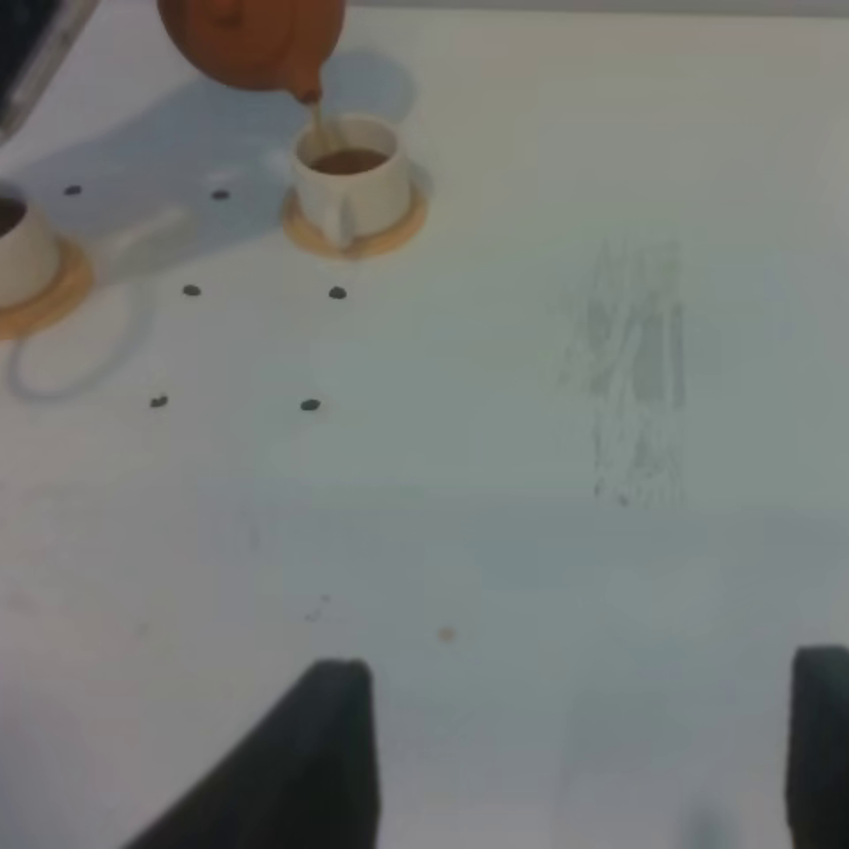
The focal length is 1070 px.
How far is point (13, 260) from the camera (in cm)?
48.4
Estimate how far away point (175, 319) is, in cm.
50.6
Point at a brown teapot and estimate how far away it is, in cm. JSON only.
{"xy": [260, 45], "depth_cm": 43.5}
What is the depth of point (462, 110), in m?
0.62
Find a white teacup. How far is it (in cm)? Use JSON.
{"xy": [351, 207], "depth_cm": 51.5}
